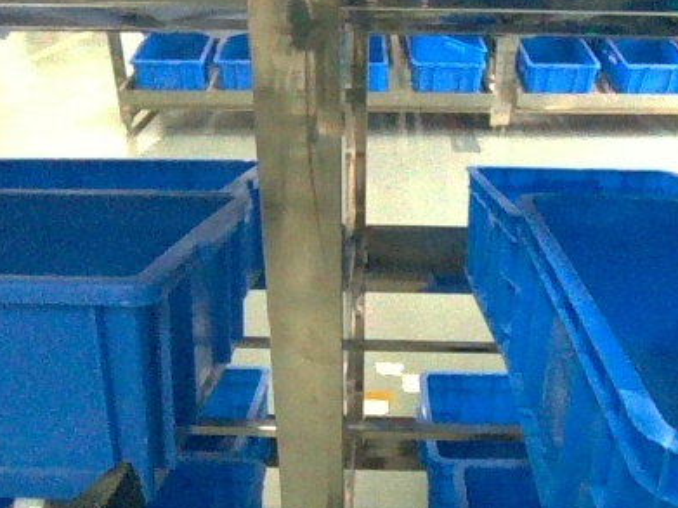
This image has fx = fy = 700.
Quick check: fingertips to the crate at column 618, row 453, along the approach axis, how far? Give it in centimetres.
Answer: 18.2
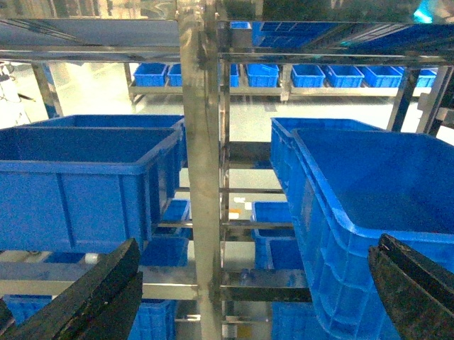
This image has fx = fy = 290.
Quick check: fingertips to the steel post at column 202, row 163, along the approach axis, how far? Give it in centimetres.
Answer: 22.8
